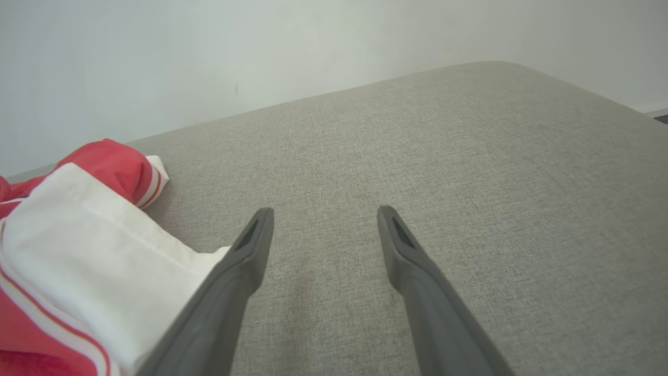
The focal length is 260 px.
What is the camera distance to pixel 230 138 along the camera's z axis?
0.31 m

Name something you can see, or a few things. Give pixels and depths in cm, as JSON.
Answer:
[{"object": "garment", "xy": [74, 246], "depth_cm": 13.1}]

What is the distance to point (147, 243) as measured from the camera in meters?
0.15

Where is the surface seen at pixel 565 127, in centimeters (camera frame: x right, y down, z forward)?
(20.0, -5.2, 21.8)

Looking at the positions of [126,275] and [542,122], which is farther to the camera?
[542,122]

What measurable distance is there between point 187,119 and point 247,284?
0.58 meters

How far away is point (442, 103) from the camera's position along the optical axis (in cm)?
28.6

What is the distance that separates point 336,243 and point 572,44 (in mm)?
718

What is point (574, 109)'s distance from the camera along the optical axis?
0.790ft

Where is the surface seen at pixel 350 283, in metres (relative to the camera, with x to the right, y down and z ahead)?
(0.010, 0.054, 0.141)

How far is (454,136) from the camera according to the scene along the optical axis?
0.751ft

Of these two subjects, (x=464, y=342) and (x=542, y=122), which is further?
(x=542, y=122)

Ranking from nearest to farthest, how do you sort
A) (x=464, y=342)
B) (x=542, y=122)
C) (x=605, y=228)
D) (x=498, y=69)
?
(x=464, y=342) → (x=605, y=228) → (x=542, y=122) → (x=498, y=69)

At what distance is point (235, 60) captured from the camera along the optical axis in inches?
20.10

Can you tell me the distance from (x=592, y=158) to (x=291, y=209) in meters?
0.23

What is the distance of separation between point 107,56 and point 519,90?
67.3cm

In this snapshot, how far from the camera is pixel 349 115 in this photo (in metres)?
0.30

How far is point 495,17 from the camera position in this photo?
50.8cm
